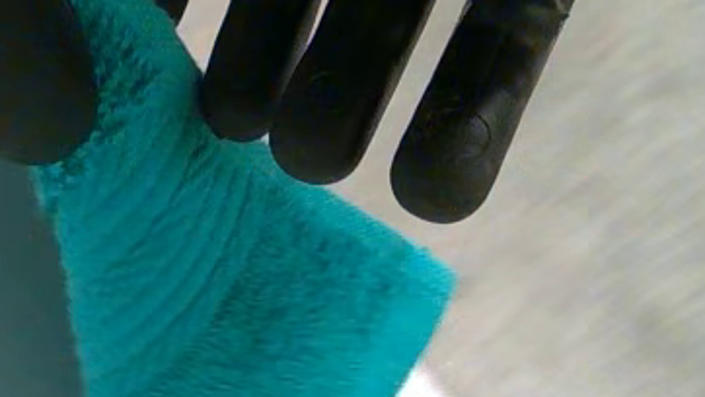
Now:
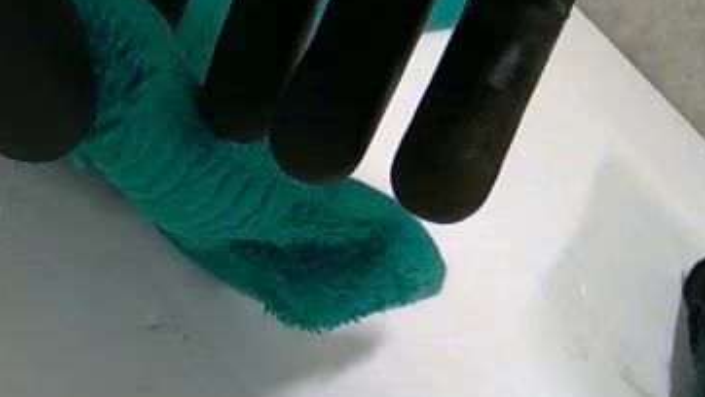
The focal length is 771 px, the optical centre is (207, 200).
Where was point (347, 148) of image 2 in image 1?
on the gripper
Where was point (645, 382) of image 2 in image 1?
out of view
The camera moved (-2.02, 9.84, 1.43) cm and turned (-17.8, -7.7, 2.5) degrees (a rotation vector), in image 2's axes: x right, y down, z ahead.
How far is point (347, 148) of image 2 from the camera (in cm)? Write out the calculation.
Same point in image 1: it moves with the camera, so can't triangulate
Depth ≈ 11.9 cm
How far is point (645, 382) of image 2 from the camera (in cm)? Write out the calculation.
Same point in image 1: out of view, so can't triangulate
Depth ≈ 27.5 cm
